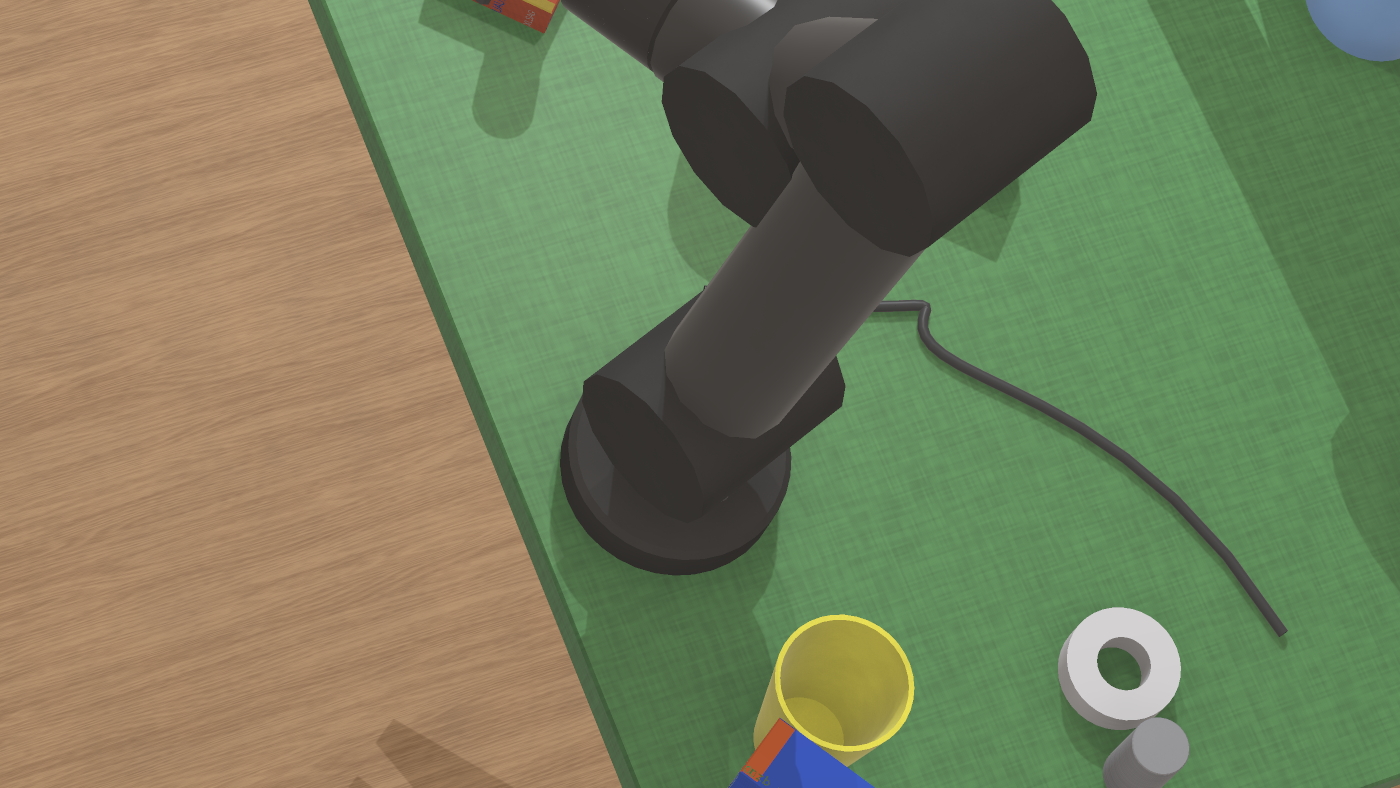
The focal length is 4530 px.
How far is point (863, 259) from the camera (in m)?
2.181
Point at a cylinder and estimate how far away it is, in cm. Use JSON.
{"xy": [1147, 756], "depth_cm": 253.0}
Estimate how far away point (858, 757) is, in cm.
247.4
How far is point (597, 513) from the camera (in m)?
2.544
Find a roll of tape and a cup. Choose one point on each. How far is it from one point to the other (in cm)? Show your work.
Roll of tape: pixel (1136, 642), depth ≈ 259.8 cm
Cup: pixel (839, 687), depth ≈ 253.7 cm
Offset across the image ≈ 17.4 cm
Depth offset = 259.8 - 253.7 = 6.1 cm
Distance = √(offset across the image² + depth offset²) = √(17.4² + 6.1²) = 18.4 cm
